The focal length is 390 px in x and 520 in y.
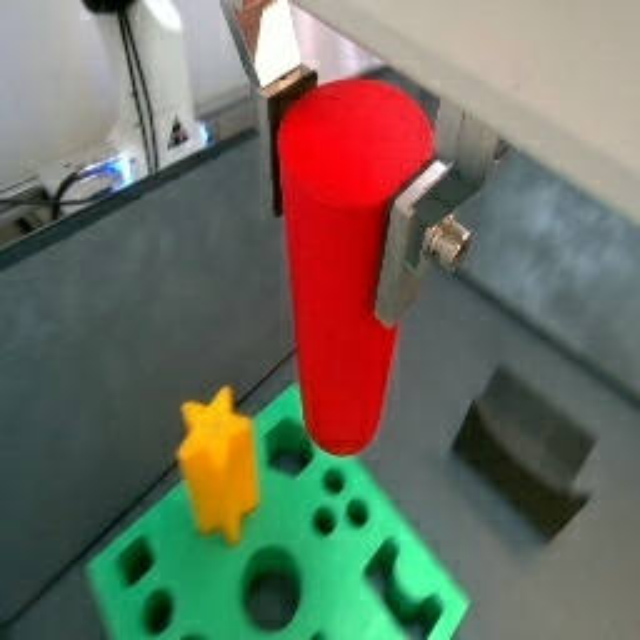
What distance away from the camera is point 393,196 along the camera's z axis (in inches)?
4.48

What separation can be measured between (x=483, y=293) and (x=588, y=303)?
13.8cm

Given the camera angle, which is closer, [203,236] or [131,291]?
[131,291]

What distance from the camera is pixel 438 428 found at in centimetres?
47.9

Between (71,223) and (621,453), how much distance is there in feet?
2.147

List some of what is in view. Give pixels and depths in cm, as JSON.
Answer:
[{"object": "green board", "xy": [138, 581], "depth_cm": 32.3}]

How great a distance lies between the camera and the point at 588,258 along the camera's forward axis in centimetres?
55.0

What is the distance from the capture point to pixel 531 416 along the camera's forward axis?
47.1 centimetres

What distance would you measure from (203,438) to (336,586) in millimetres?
152

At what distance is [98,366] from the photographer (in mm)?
389

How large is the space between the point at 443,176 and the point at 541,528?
41.8 cm

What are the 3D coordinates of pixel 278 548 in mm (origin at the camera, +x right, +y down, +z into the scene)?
(-30, 151, 348)

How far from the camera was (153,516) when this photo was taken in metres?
0.351

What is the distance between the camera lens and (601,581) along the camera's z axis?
39.2 centimetres

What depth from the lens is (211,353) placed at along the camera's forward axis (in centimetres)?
45.7

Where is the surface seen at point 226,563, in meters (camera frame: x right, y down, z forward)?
(-0.074, 0.155, 0.334)

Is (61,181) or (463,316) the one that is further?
(61,181)

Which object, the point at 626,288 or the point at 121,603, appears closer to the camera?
the point at 121,603
